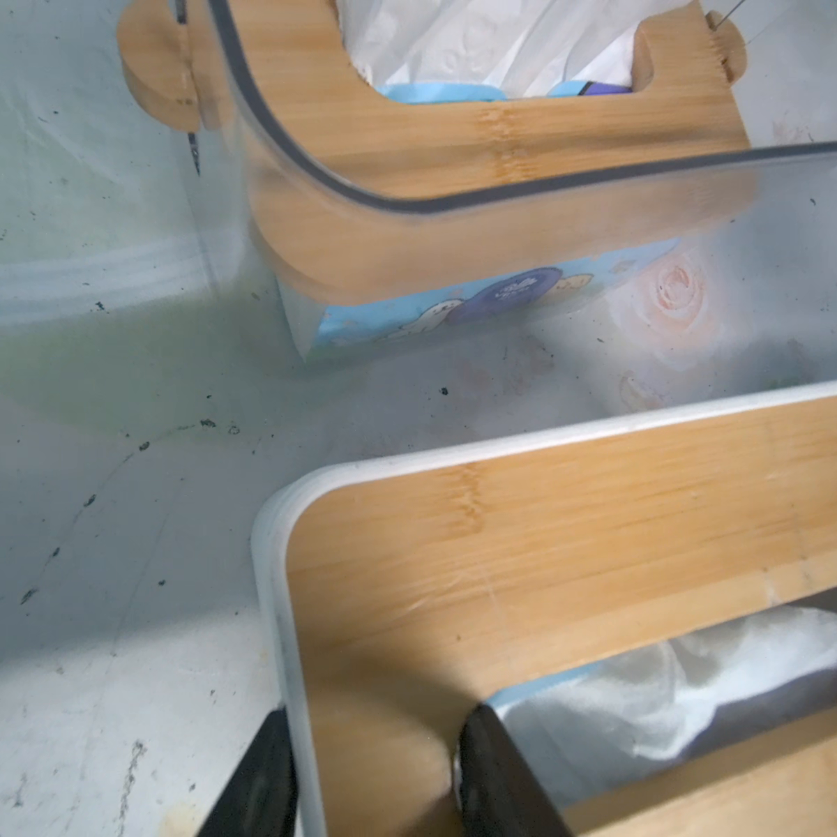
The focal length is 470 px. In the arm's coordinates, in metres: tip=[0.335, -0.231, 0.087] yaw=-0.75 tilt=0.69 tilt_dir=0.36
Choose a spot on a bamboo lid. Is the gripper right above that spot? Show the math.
Bamboo lid: at (631, 521)
Where the gripper would land: (381, 714)
Offset right in the picture ≈ 0.049 m
Offset up in the picture ≈ 0.035 m
Picture right, in the arm's axes = (cos(yaw), sin(yaw)) = (cos(-0.75), sin(-0.75)) = (0.732, -0.682)
Picture up, in the arm's axes = (-sin(yaw), cos(yaw)) = (0.682, 0.732)
Move = offset right · picture right + offset up · picture up = 0.049 · (0.732, -0.682) + 0.035 · (0.682, 0.732) = (0.060, -0.008) m
Goal = tip + move = (0.335, -0.231) + (0.060, -0.008) = (0.395, -0.239) m
Length of the move = √(0.060² + (-0.008)²) = 0.061 m
Lined up (within 0.02 m)? 0.061 ≥ 0.02, so no
